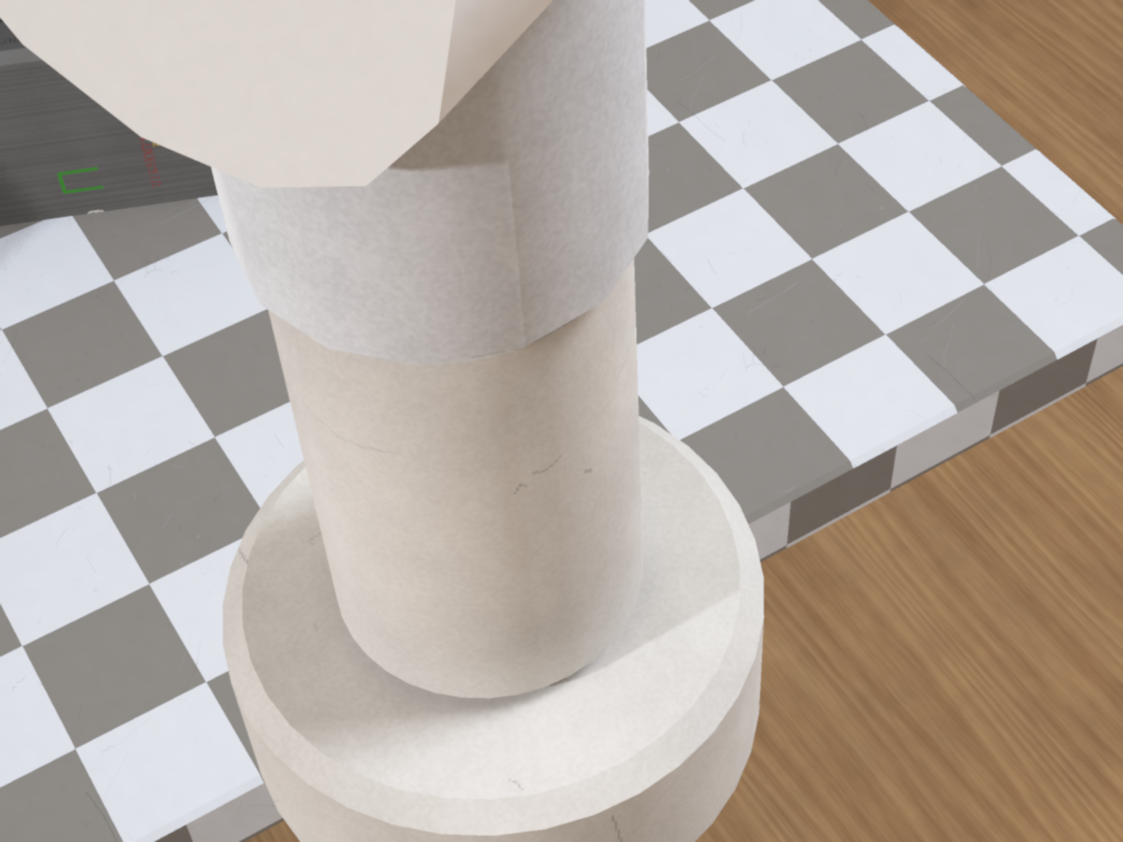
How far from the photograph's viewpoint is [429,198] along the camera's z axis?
0.679 feet

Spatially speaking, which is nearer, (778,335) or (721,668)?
(721,668)

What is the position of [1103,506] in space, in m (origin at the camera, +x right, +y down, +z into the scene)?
(0.482, 0.076, 1.756)

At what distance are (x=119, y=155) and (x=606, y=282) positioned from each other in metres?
0.500

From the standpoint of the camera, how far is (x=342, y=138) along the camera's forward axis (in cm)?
18.0

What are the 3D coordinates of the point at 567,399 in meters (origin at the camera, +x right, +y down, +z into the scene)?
(0.001, -0.003, 0.243)

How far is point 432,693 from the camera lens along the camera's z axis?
0.953 feet

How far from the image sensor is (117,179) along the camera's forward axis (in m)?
0.705

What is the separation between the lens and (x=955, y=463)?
1.793 meters

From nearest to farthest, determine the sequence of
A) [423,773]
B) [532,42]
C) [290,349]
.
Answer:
[532,42] < [290,349] < [423,773]

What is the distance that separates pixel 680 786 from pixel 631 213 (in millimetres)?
99

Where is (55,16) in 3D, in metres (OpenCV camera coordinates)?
(-0.049, -0.039, 0.192)

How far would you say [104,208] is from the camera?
715 mm

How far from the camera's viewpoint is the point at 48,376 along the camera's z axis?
66.7 cm

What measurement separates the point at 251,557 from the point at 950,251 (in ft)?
1.409

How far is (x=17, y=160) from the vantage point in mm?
691

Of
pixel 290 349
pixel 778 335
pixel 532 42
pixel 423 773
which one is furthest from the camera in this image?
pixel 778 335

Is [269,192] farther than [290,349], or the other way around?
[290,349]

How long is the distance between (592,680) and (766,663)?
1397 millimetres

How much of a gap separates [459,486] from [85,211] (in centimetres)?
50.0

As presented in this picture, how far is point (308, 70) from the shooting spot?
0.576ft

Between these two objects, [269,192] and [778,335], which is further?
[778,335]

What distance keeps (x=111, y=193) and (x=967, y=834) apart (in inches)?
41.74
